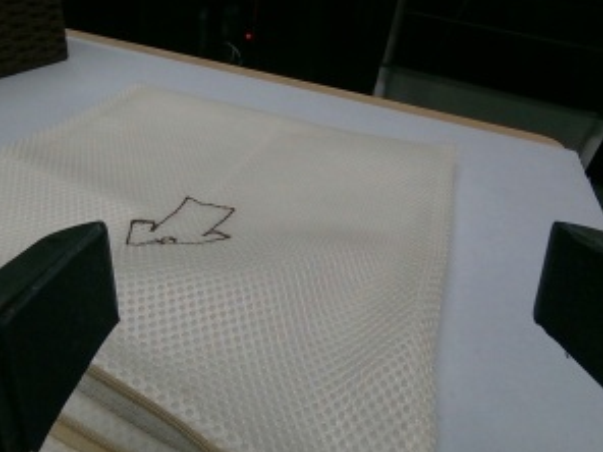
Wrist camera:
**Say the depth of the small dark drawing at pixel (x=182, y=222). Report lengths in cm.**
Close to 25.0 cm.

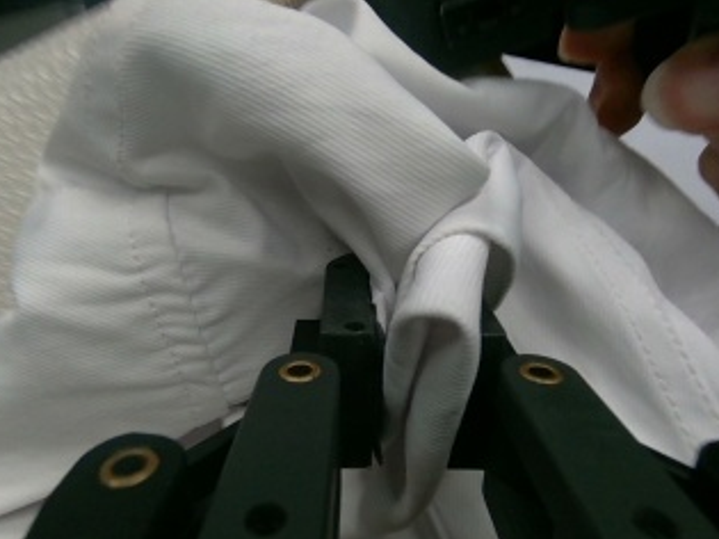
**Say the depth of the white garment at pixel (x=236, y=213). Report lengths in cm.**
Close to 10.0 cm.

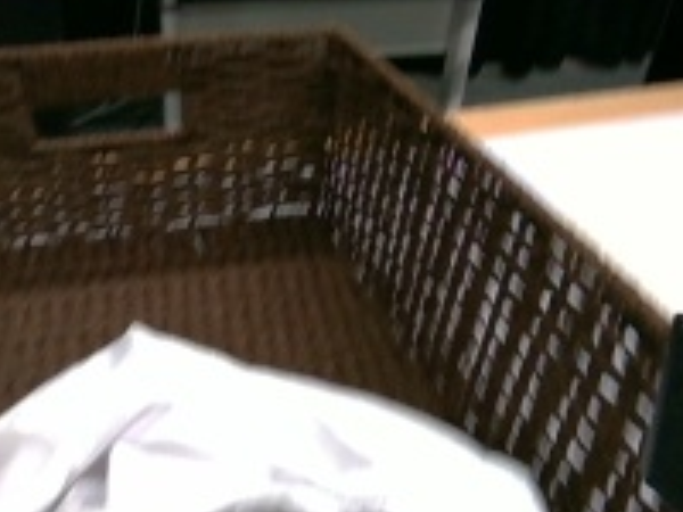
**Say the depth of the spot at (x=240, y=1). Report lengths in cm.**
Close to 165.6 cm.

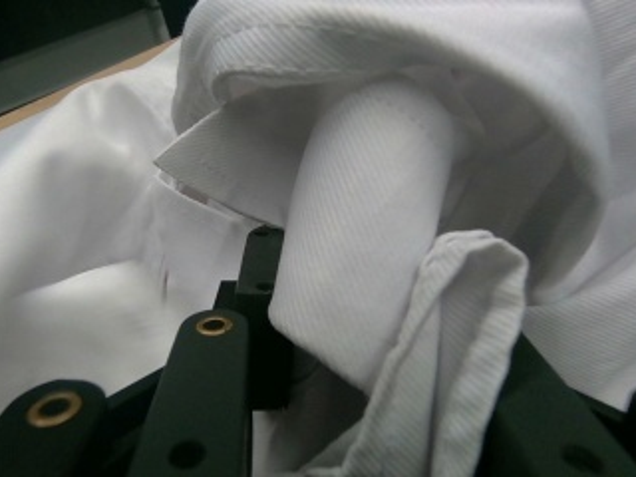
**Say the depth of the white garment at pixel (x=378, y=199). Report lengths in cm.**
Close to 7.9 cm.

